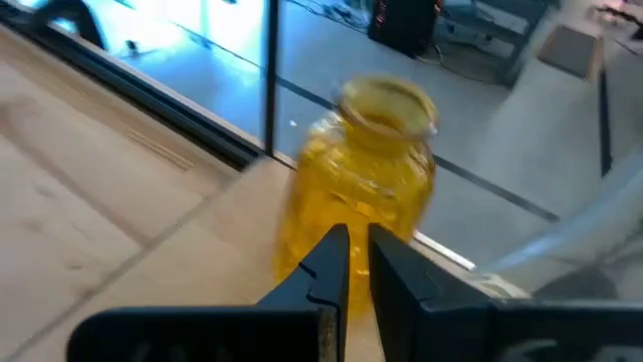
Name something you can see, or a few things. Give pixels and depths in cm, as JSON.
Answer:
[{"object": "yellow vase", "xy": [363, 176], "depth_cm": 12.2}]

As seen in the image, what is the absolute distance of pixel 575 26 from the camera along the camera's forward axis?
12.576 feet

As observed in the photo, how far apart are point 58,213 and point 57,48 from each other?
0.228m

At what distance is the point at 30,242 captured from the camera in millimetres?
212

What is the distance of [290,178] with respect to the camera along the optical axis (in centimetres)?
23.0

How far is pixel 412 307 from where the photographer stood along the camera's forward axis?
0.062 m

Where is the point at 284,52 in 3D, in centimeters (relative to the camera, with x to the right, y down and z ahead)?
(-29.5, -88.3, 224.1)

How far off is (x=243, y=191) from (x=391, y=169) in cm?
12.2

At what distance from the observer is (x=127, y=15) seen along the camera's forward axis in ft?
7.483

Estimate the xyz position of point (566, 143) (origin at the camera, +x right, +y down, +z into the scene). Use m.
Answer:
(1.554, -0.248, 2.110)

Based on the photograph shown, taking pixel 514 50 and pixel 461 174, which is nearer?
pixel 461 174

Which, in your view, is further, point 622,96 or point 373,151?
point 622,96

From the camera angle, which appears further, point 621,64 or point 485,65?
point 621,64

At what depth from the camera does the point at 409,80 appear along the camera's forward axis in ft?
7.499

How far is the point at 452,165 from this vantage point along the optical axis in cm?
173.2

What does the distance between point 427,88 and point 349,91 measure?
2.311 metres

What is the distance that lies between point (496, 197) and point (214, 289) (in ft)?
5.591

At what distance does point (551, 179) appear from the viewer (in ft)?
5.944
